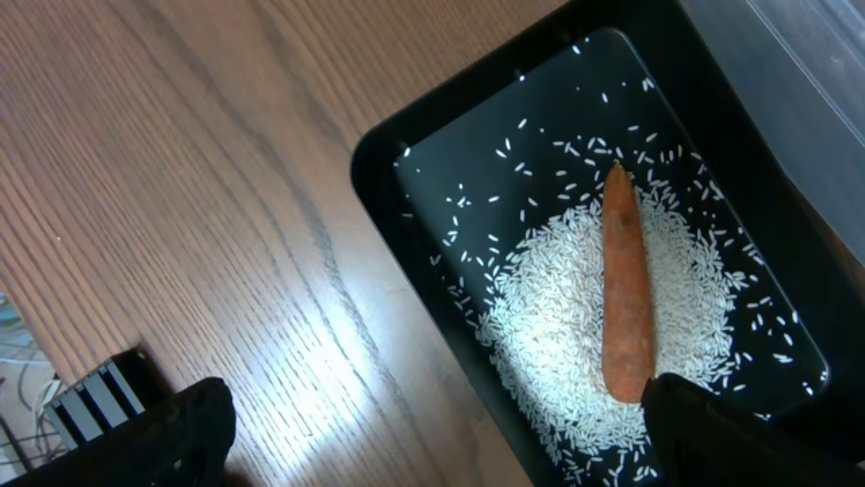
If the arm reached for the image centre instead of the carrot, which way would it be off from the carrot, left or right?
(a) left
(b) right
a
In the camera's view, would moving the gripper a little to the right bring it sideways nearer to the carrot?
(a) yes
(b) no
a
